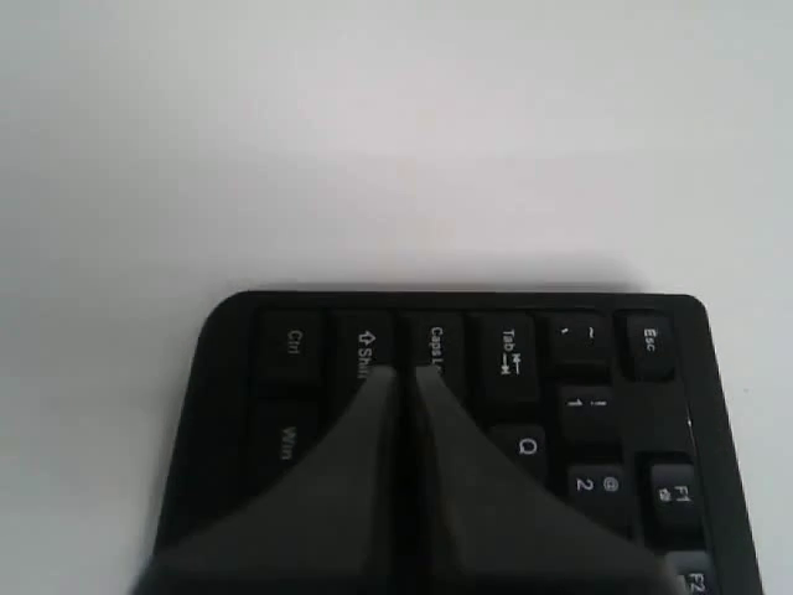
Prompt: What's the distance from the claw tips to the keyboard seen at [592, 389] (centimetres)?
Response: approx 6.2 centimetres

